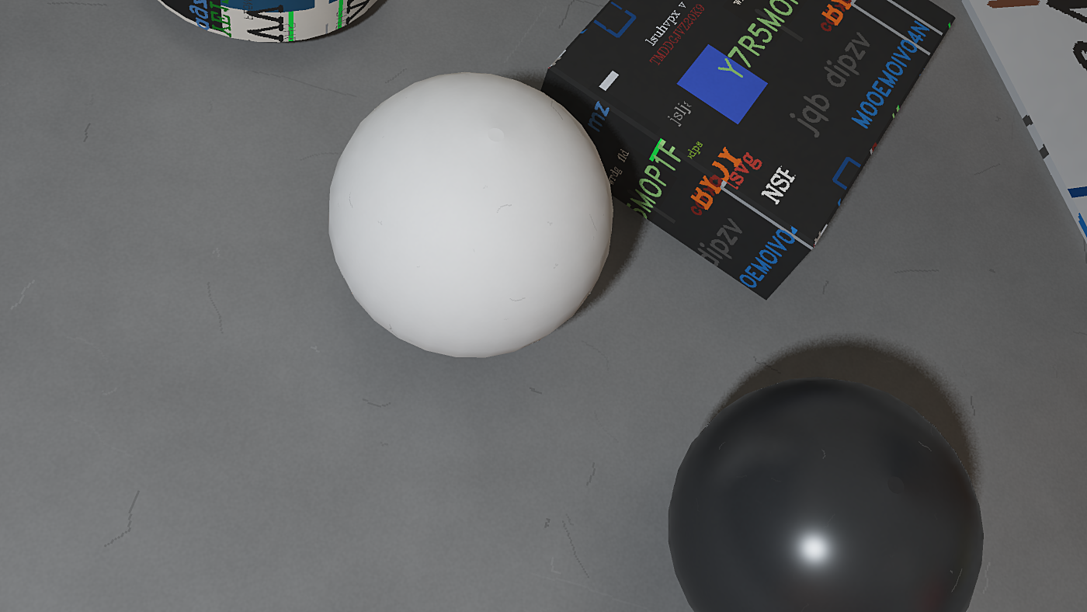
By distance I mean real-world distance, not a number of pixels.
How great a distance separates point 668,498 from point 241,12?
0.472 ft

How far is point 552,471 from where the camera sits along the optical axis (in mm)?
222

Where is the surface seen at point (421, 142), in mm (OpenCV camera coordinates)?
(-22, -29, 187)

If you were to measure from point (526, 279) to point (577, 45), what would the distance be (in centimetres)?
7.4

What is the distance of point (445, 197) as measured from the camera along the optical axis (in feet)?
0.60

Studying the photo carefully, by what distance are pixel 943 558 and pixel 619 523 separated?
0.226ft

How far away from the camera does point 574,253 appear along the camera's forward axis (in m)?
0.19

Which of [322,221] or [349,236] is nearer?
[349,236]

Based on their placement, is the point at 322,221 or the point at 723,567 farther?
the point at 322,221

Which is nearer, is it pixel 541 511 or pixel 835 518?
pixel 835 518

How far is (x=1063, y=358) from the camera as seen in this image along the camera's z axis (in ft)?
0.86

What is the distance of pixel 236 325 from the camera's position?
0.22 m

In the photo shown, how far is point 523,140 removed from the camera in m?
0.19

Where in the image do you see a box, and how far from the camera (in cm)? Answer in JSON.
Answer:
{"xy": [743, 113], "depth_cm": 24.0}

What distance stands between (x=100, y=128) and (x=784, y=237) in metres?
0.15

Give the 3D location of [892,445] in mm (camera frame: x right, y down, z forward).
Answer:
(59, 23, 177)

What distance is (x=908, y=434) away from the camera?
181 millimetres

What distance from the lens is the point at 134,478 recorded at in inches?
8.00
